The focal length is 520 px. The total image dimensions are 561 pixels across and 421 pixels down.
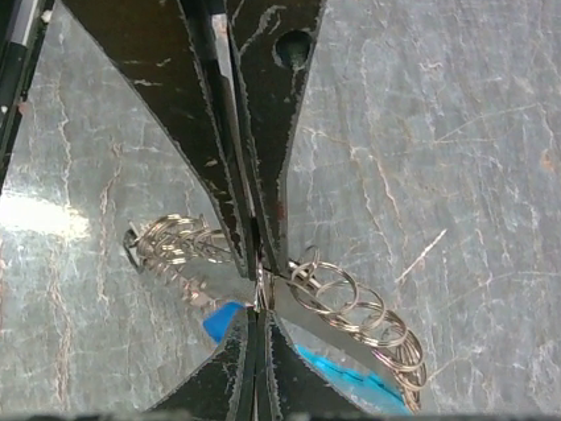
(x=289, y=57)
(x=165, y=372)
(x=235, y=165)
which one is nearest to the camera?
(x=289, y=57)

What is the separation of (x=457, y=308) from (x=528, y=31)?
0.951 feet

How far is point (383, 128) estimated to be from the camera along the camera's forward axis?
1.424ft

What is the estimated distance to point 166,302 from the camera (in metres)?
0.341

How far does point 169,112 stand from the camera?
11.1 centimetres

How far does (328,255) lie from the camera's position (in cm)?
38.9

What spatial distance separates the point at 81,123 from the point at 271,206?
264mm

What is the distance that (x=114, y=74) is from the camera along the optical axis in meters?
0.371

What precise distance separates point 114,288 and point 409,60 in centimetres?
31.3

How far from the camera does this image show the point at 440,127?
45.4 centimetres

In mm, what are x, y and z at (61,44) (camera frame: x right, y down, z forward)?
(-153, -116, 365)

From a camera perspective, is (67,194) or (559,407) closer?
(67,194)

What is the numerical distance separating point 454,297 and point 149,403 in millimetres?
249

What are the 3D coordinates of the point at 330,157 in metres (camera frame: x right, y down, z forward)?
(0.039, -0.041, 0.411)

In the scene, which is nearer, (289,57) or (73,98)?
(289,57)

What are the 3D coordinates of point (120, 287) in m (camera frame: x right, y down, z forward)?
(-0.105, 0.051, 0.335)

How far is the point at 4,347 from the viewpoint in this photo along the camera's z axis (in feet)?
0.995

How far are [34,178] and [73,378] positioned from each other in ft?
0.432

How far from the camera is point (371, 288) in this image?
39.3 centimetres

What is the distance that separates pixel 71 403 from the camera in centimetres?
30.7

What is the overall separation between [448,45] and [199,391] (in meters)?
0.462

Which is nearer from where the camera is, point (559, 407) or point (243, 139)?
point (243, 139)

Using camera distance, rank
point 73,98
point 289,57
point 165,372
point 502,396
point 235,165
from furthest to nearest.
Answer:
1. point 502,396
2. point 73,98
3. point 165,372
4. point 235,165
5. point 289,57
